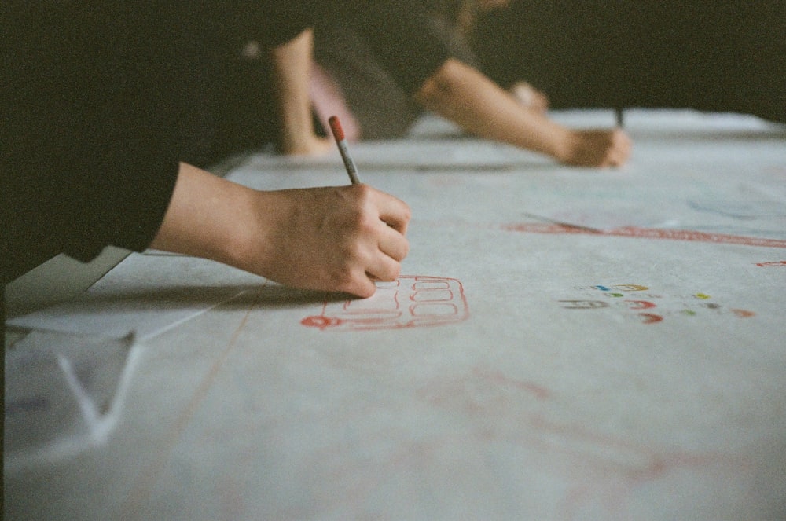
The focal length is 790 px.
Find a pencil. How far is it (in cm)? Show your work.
Location: (343, 148)
Endpoints: (332, 115), (356, 184)
Size in pixels = √((356 - 332)² + (184 - 115)²) = 73 px
True size ≈ 5.0 cm
Depth = focal length · true size / size in pixels = 790 · 5.0 / 73 = 54.1 cm
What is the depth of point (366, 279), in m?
0.50
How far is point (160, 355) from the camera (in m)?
0.43
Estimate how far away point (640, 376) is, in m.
0.41
